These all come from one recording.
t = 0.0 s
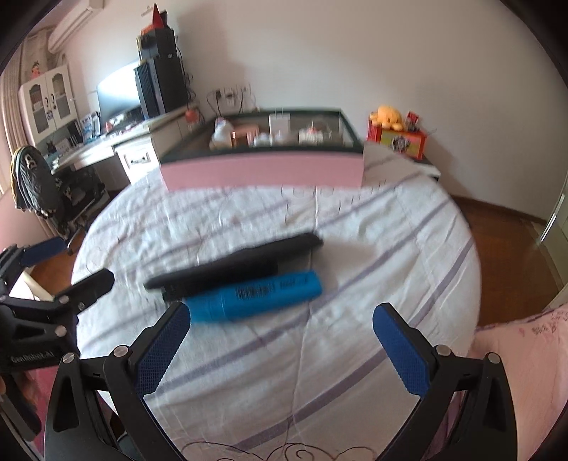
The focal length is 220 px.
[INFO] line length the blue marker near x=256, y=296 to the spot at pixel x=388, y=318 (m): 0.093
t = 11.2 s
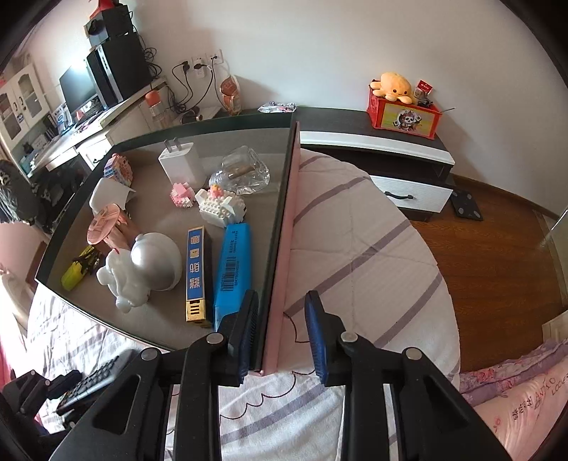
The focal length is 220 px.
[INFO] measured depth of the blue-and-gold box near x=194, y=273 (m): 0.152
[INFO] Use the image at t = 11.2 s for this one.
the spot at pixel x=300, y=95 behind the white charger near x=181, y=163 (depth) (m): 0.749
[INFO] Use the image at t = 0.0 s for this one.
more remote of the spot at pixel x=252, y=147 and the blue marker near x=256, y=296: spot at pixel x=252, y=147
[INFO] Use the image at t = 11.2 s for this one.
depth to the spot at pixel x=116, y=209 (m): 0.157
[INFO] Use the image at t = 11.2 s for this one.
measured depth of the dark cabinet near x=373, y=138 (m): 0.788
